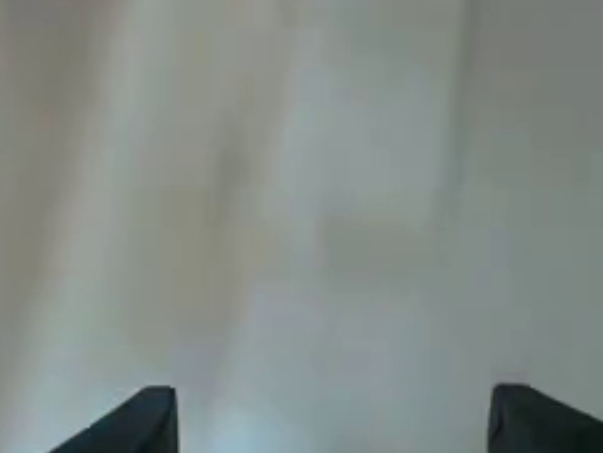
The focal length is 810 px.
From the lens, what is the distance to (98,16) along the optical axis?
219mm

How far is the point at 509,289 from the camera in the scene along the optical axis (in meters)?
0.190

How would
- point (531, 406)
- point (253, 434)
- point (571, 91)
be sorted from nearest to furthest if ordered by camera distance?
point (531, 406), point (253, 434), point (571, 91)

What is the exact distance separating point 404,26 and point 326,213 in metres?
0.055

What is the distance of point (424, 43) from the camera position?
0.213 m

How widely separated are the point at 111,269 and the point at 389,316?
0.068 meters

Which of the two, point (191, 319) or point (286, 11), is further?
point (286, 11)

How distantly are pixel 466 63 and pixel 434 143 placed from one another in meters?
0.024

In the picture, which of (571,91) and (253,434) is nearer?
(253,434)

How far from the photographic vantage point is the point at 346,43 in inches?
8.42

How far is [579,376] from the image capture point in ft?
0.600

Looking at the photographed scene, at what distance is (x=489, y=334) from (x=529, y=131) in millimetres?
52

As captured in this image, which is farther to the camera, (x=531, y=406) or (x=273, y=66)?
(x=273, y=66)

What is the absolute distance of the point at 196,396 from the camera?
18.4cm

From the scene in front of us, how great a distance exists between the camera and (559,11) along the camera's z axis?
215 millimetres

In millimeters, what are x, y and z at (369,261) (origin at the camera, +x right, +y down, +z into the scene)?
(16, 9, 193)

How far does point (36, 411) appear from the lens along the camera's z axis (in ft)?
0.602

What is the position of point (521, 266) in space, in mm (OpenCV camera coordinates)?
(51, 10, 192)

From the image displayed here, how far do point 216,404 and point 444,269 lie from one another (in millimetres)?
62

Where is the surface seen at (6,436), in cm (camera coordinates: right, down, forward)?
(-6.9, 4.9, 18.2)

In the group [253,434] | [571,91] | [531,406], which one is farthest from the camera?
[571,91]

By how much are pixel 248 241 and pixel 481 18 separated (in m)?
0.084

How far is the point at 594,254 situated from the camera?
0.192 metres
